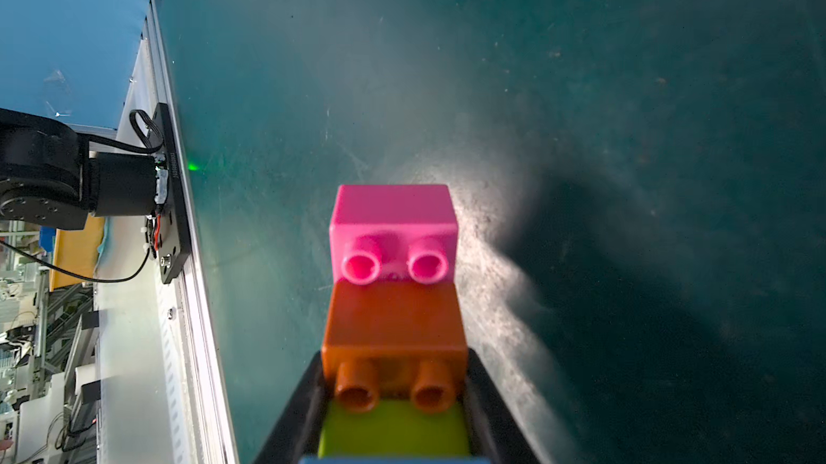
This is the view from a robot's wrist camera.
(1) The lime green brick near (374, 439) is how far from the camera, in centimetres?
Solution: 7.3 centimetres
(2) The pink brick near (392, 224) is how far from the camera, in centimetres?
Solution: 8.5 centimetres
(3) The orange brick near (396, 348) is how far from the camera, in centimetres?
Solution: 7.5 centimetres
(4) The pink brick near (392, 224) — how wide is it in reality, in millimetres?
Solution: 31 millimetres
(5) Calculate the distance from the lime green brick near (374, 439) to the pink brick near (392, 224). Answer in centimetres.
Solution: 4.2 centimetres
